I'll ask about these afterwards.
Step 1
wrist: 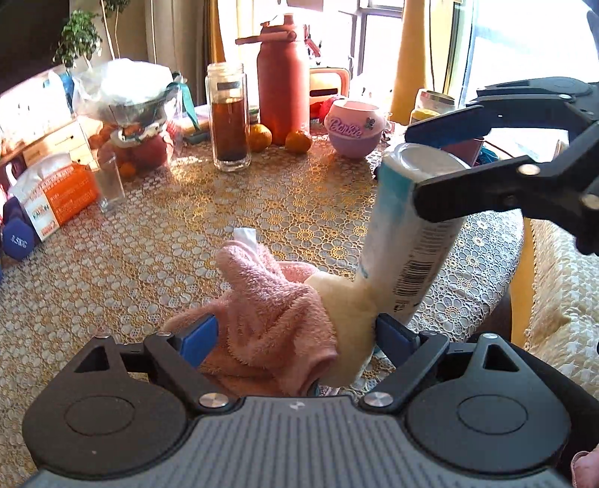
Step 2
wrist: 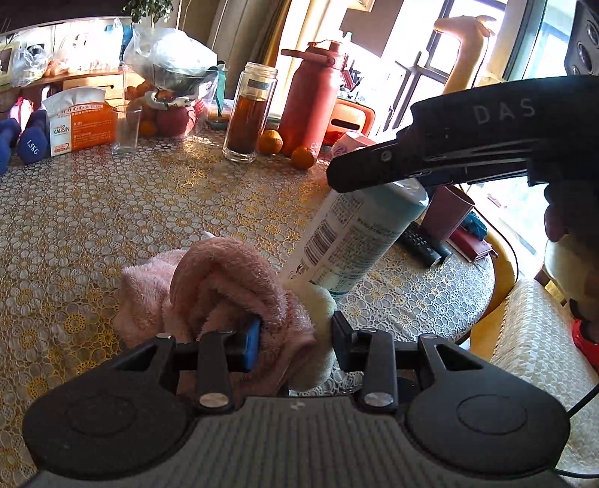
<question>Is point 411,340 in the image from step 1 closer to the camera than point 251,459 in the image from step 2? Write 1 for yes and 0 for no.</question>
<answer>0</answer>
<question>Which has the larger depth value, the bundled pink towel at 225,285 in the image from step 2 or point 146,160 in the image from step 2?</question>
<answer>Point 146,160 in the image from step 2.</answer>
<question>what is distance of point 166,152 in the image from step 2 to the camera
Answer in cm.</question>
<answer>43.3 cm.</answer>
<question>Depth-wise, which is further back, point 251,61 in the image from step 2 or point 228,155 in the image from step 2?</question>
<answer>Point 251,61 in the image from step 2.</answer>
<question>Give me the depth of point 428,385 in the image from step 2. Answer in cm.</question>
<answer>6.7 cm.</answer>
